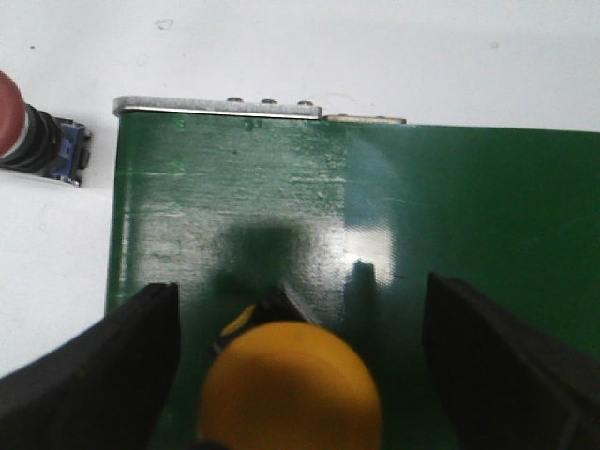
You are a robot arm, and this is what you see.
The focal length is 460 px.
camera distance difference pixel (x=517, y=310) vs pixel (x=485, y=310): 8.1 cm.
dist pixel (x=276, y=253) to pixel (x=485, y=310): 9.2 cm.
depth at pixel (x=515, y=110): 25.7 cm.
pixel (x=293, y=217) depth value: 17.5 cm.
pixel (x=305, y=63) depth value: 25.4 cm.
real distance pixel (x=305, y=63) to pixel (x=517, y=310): 16.2 cm.
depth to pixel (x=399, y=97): 25.5 cm.
